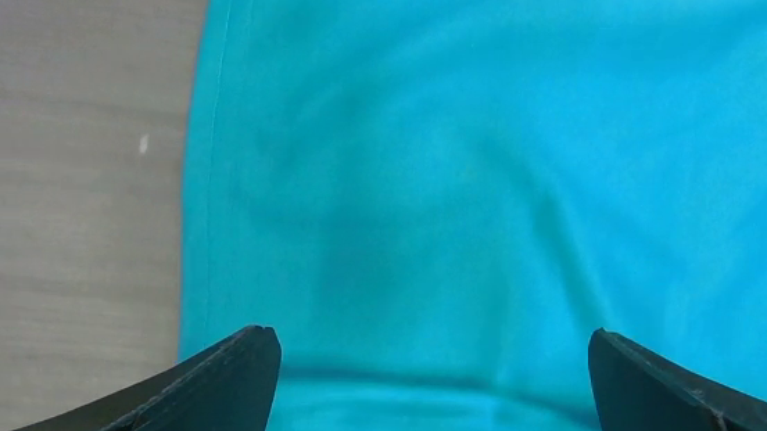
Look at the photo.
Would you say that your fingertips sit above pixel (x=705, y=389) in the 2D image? Yes.
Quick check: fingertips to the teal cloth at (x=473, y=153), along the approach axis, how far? Approx. 3.5 inches.
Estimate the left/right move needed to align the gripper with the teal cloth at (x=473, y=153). Right 0.6 inches.
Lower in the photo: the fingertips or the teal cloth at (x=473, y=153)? The fingertips.
